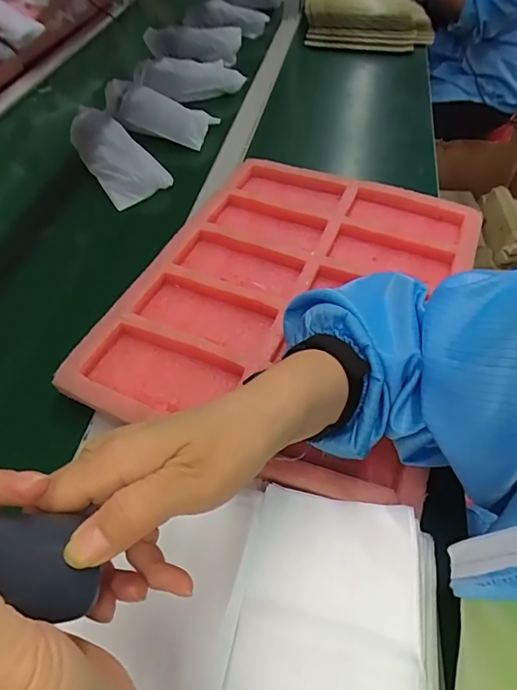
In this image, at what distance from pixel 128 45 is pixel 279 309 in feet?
3.178

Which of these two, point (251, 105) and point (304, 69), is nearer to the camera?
point (251, 105)

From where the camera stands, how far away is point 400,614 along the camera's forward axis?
301 mm

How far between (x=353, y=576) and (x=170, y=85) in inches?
31.91

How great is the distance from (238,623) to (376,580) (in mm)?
97

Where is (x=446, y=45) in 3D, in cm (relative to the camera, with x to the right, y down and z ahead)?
(46.9, -74.3, 113.0)

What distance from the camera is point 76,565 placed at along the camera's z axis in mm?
176

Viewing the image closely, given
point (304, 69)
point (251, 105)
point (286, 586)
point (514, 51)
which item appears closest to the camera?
point (286, 586)

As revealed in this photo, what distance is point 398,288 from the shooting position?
14.59 inches

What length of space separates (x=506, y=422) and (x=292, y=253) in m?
0.315

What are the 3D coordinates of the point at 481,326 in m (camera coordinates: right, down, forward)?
(0.140, -0.012, 0.285)

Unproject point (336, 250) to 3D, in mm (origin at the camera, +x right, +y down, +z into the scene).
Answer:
(95, -115, 554)

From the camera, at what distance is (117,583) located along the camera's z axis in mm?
208

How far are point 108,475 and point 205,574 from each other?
159 millimetres

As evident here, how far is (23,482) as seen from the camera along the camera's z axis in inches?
6.87

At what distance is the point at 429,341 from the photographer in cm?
30.9

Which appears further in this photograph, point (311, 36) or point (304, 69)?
point (304, 69)

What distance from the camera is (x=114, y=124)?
662mm

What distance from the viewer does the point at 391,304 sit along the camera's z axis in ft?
1.164

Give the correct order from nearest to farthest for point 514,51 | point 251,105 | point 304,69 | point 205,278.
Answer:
point 205,278, point 251,105, point 304,69, point 514,51

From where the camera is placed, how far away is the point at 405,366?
1.047 feet

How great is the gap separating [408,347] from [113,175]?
501mm

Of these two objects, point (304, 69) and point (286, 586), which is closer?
point (286, 586)
